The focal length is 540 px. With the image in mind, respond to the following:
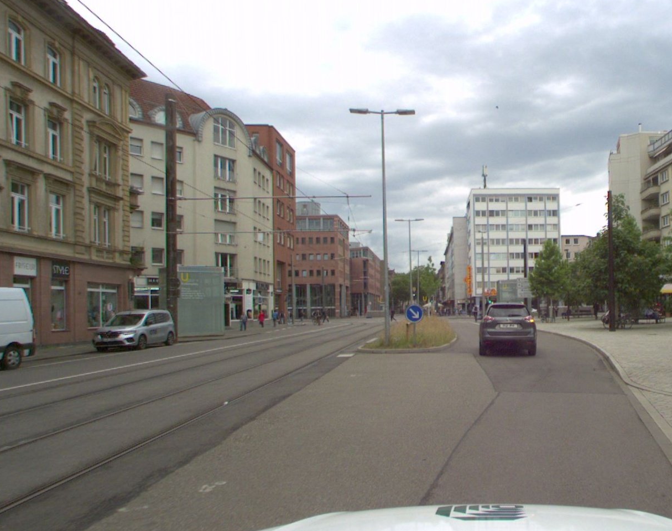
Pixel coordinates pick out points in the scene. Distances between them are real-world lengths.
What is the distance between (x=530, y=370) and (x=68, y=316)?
24443 millimetres

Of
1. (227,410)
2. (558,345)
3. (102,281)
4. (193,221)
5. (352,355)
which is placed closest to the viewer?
(227,410)

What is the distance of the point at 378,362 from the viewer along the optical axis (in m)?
15.1

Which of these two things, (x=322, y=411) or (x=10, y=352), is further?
(x=10, y=352)

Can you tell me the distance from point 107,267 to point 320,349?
16.9 metres

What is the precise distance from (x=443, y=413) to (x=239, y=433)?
261cm

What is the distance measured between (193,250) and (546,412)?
47.1 metres

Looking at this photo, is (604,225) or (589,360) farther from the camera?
(604,225)

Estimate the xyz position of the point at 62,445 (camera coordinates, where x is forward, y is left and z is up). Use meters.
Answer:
(6.96, 2.97, -2.05)

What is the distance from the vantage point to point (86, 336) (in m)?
30.9

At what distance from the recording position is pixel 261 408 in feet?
27.7

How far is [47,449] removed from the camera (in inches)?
269

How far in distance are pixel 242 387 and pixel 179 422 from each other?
3430 millimetres

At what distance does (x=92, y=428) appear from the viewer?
7.94 meters

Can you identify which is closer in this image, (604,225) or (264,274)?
(604,225)

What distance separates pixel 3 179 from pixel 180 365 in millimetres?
14330

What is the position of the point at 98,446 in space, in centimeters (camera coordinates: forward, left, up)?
(681, 255, -204)

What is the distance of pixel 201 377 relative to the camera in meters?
13.2

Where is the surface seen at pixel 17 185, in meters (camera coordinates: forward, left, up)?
(27.95, 13.19, 3.29)

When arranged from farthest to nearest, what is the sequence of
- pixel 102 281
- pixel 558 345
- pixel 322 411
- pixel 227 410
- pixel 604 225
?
1. pixel 102 281
2. pixel 604 225
3. pixel 558 345
4. pixel 227 410
5. pixel 322 411

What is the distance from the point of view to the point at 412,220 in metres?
43.8

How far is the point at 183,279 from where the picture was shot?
3707 centimetres

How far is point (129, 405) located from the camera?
31.8ft
